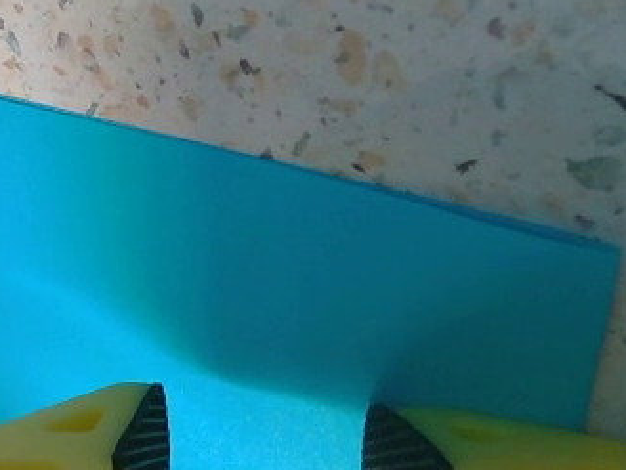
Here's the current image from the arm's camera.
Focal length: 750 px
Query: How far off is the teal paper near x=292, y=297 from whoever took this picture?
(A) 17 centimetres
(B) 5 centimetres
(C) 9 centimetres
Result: (C) 9 centimetres
